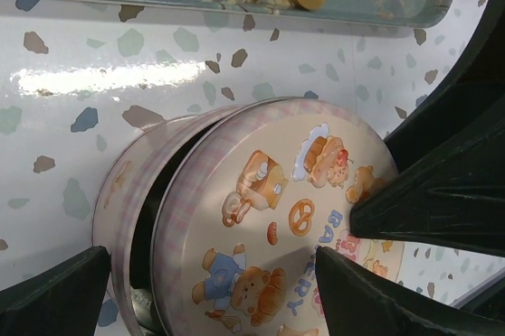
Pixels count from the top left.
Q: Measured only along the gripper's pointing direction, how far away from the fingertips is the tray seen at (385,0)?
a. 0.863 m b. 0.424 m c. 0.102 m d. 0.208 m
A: d. 0.208 m
